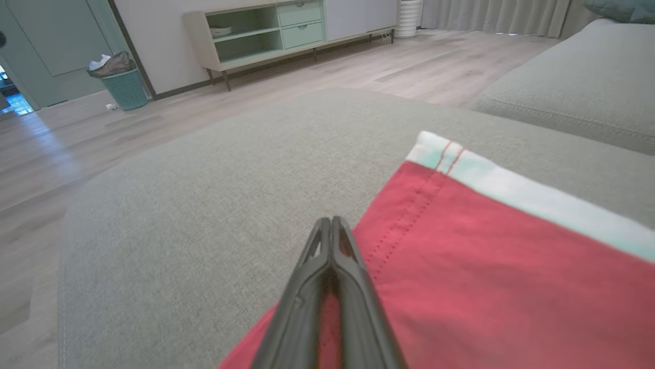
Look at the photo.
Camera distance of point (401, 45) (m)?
That's 2.645 metres.
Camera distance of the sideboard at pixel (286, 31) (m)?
That's 1.928 metres.
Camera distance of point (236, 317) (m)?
That's 0.140 metres.
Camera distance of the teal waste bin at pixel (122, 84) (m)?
That's 1.648 metres.
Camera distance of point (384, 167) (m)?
That's 0.224 metres.
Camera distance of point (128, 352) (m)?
That's 0.140 metres.
